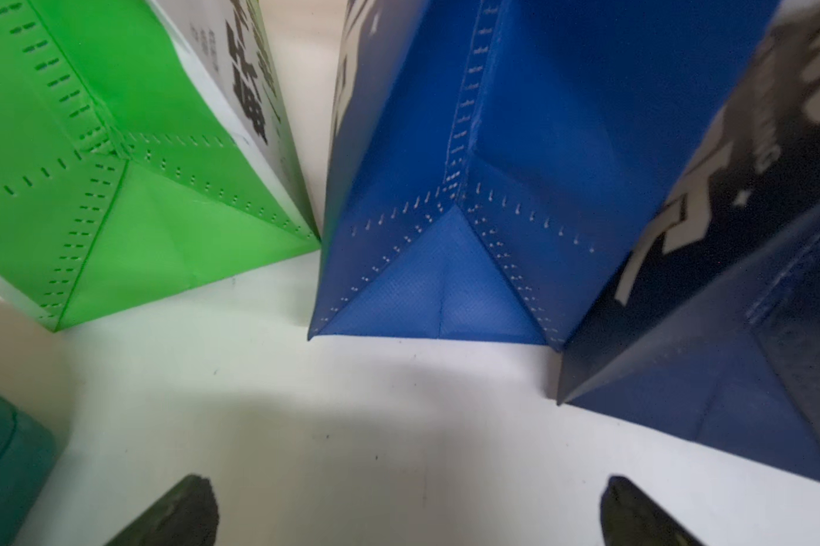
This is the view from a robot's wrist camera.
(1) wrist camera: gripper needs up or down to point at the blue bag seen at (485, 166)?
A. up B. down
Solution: A.
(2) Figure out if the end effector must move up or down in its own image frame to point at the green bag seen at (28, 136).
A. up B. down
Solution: A.
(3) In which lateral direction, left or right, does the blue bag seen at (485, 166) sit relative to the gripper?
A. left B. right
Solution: B.
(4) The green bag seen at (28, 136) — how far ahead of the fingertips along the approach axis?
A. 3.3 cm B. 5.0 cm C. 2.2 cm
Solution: B.
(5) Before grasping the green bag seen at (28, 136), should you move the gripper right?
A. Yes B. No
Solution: B.
